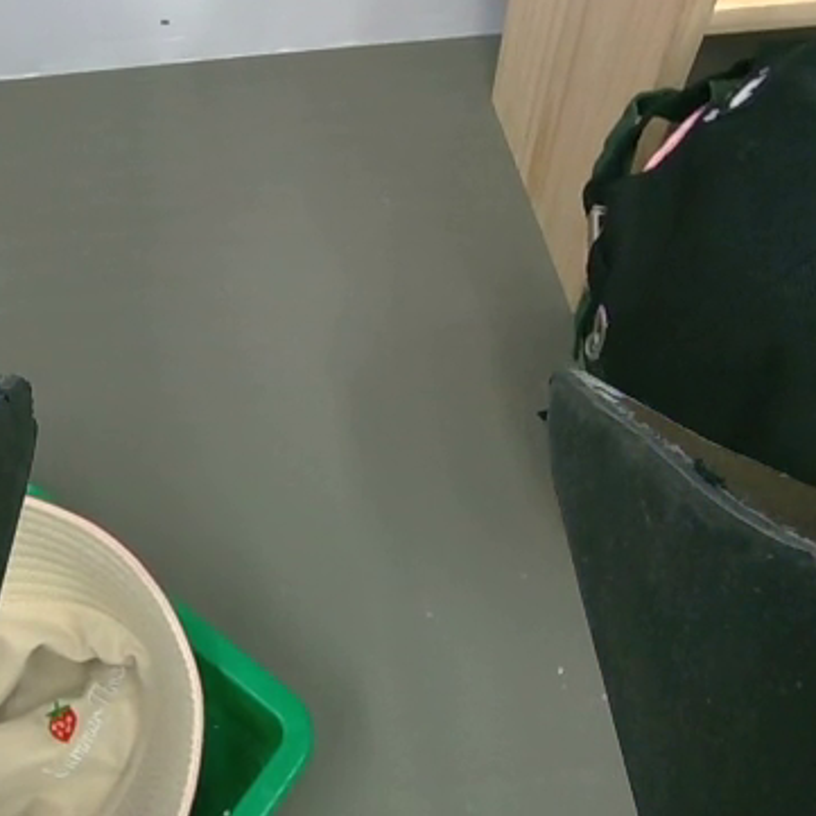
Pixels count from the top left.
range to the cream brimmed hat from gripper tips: 30.0 centimeters.
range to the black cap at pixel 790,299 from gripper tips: 18.3 centimeters.
